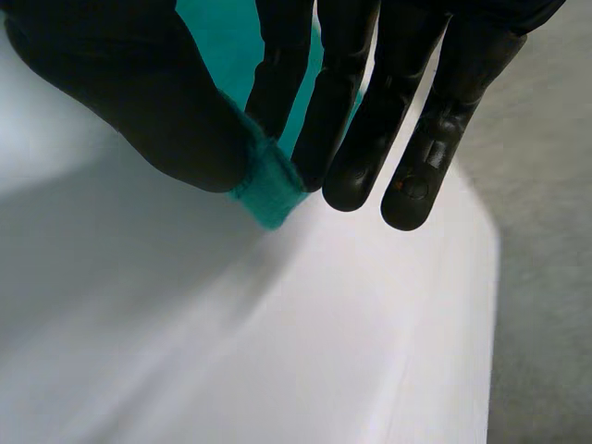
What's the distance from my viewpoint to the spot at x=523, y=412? about 81.3 cm
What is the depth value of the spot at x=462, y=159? about 63.0 cm
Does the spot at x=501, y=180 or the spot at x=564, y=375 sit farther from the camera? the spot at x=564, y=375
